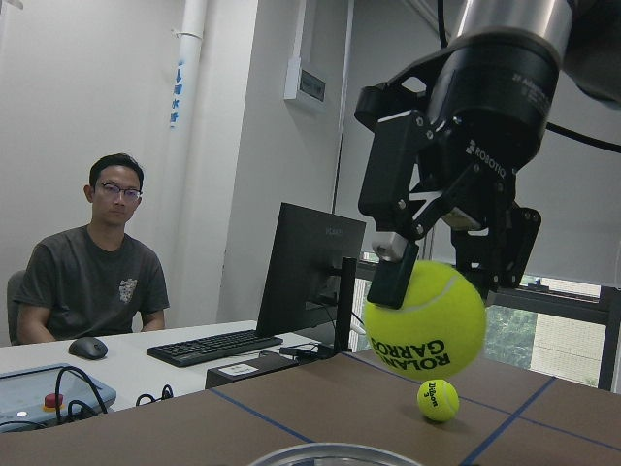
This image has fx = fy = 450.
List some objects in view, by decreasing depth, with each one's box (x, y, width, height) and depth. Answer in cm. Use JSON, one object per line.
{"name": "white electrical box", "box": [284, 57, 42, 55], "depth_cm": 268.4}
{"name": "black chair", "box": [7, 270, 18, 76], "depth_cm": 158.1}
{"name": "black keyboard", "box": [147, 330, 135, 37], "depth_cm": 121.1}
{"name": "black computer monitor", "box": [256, 203, 109, 148], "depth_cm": 117.7}
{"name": "black computer mouse", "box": [68, 337, 40, 22], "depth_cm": 114.1}
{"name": "black box", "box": [205, 353, 93, 36], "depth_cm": 107.2}
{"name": "red emergency stop button", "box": [44, 393, 19, 18], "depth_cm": 76.5}

